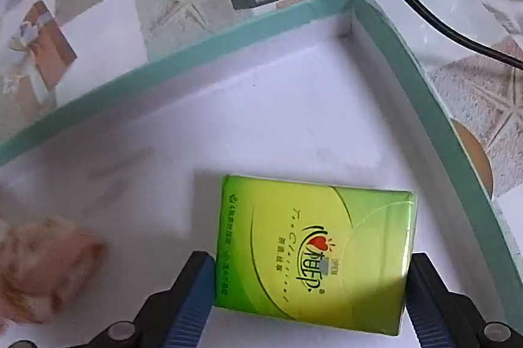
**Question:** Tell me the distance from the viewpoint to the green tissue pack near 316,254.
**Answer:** About 0.112 meters.

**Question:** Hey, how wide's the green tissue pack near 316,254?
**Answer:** About 0.061 meters.

